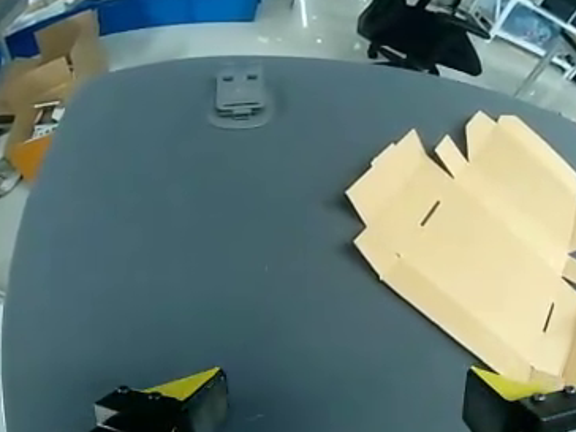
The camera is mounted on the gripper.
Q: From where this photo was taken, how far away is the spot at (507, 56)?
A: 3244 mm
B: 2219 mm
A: B: 2219 mm
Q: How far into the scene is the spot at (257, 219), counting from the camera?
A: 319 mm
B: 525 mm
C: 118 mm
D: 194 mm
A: A: 319 mm
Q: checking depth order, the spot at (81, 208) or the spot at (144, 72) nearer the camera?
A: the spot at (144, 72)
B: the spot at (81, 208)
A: B: the spot at (81, 208)
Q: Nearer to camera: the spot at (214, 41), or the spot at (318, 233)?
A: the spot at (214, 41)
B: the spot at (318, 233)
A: B: the spot at (318, 233)
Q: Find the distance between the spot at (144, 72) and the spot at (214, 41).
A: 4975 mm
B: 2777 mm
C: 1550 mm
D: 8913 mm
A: C: 1550 mm
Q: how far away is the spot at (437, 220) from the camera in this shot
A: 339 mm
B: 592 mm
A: A: 339 mm
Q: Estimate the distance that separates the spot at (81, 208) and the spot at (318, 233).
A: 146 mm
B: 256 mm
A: B: 256 mm
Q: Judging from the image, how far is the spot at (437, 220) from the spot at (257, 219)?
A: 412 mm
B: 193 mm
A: B: 193 mm
